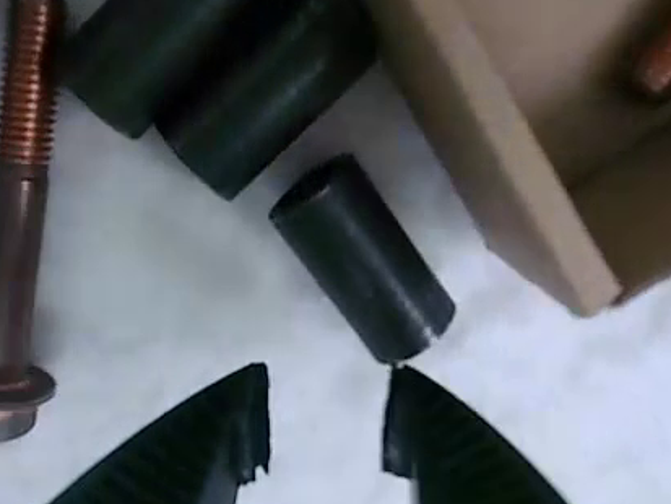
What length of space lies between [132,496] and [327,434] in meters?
0.061

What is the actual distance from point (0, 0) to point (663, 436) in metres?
0.155

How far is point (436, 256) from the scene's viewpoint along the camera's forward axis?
14.3 cm

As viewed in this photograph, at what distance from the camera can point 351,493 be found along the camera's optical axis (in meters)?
0.154

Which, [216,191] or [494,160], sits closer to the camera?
[494,160]

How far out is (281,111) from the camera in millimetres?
116

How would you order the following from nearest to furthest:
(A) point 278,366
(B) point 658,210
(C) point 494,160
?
(C) point 494,160
(B) point 658,210
(A) point 278,366

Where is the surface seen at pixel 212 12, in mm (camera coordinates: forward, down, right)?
(112, -36, -19)

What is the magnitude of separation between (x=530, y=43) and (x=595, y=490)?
0.097m

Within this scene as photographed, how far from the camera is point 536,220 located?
96 mm

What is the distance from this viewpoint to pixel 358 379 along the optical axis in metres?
0.147

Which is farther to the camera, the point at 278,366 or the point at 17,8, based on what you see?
the point at 278,366

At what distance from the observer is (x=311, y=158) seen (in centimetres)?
13.5

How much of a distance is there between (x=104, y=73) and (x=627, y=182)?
8.9 cm

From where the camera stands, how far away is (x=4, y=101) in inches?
4.59

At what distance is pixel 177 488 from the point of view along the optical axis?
0.096 meters

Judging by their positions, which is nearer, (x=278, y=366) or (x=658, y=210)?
(x=658, y=210)

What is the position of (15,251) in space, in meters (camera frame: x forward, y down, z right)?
(0.120, 0.000, -0.053)

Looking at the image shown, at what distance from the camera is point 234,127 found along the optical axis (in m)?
0.116

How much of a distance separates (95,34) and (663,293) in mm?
118

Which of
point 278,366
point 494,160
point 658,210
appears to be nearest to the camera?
point 494,160

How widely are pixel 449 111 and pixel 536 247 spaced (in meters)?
0.023

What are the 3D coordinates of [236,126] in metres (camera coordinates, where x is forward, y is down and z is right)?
(0.116, -0.020, -0.016)
